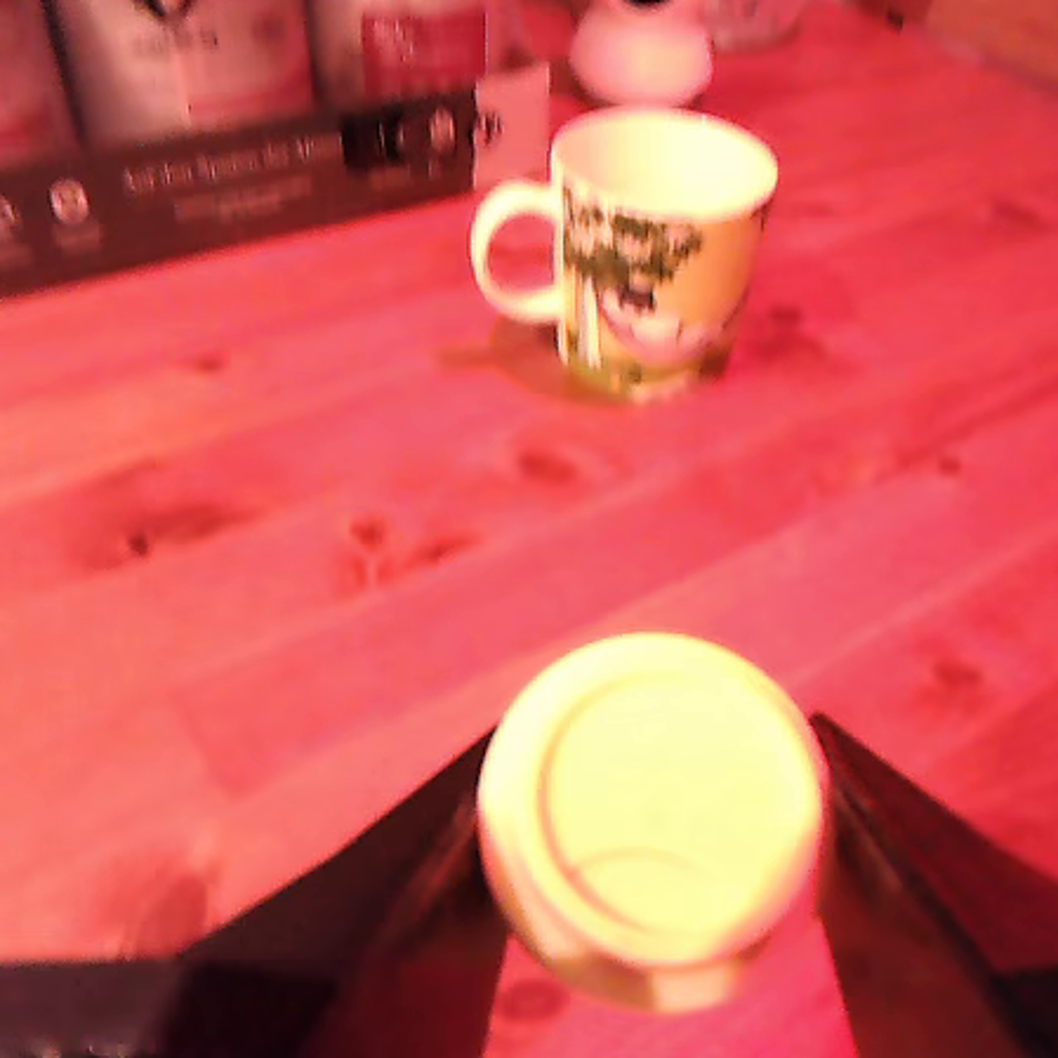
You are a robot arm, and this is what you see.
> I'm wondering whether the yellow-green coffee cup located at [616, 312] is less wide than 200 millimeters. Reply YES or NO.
YES
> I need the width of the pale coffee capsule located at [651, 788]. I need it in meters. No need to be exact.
It measures about 0.03 meters.
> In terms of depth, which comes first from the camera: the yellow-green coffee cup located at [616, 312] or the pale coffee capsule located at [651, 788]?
The pale coffee capsule.
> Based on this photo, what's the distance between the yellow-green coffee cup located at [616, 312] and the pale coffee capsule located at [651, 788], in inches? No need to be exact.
~11 inches
